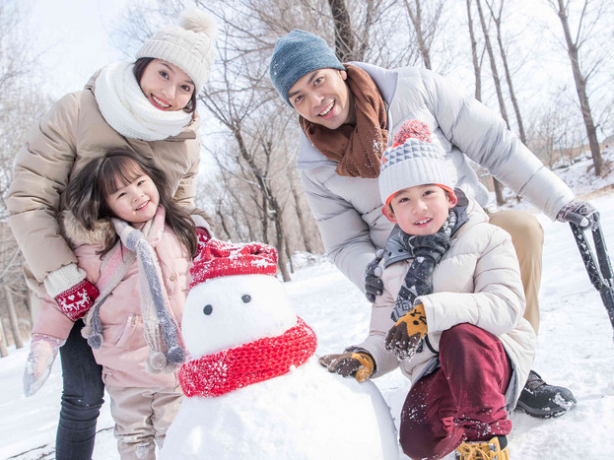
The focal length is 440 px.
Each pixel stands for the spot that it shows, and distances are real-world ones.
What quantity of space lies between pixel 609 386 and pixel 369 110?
1511mm

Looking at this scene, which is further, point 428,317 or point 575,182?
point 575,182

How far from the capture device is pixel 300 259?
22686mm

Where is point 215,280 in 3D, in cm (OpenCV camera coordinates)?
(-27, 15, 128)

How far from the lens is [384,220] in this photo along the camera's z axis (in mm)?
2192

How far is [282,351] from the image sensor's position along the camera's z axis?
119 cm

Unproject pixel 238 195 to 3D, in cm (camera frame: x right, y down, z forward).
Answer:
(-347, -176, 2231)

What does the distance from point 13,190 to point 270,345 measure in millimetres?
1389

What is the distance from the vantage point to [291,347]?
3.99 feet

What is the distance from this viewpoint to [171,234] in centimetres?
196

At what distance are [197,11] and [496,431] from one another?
2382 millimetres

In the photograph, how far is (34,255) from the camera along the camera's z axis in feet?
5.72

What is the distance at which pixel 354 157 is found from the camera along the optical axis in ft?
6.68

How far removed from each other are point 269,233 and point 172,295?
86.8 feet

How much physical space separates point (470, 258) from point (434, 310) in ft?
0.96

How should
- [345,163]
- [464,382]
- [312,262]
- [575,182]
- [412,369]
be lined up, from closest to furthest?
[464,382]
[412,369]
[345,163]
[575,182]
[312,262]

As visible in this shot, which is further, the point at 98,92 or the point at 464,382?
the point at 98,92

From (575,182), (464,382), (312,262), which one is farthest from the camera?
(312,262)

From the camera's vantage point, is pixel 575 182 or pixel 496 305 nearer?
pixel 496 305

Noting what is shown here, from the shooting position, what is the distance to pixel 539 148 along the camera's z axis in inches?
1130

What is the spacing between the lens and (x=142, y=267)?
5.65 ft

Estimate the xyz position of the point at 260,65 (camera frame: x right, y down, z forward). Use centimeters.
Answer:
(-89, -317, 840)

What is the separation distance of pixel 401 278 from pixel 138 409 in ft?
4.13
